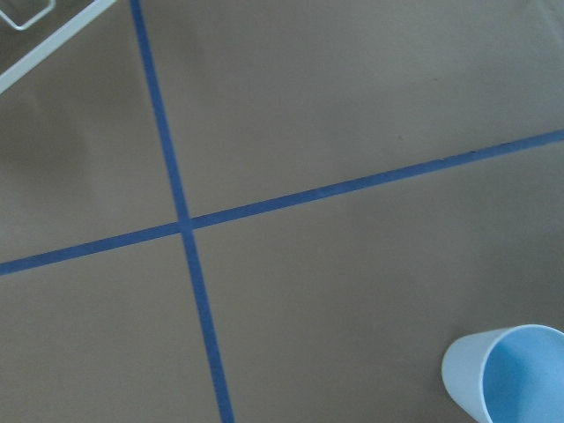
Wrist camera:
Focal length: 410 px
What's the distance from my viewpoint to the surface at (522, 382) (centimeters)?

31.3 centimeters.

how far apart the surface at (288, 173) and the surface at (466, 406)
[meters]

0.226 meters.

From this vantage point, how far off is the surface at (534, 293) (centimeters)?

34.2 centimeters.

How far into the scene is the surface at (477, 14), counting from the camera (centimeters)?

40.7 centimeters.

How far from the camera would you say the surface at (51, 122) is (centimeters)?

36.5 centimeters.

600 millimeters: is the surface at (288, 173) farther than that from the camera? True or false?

False.

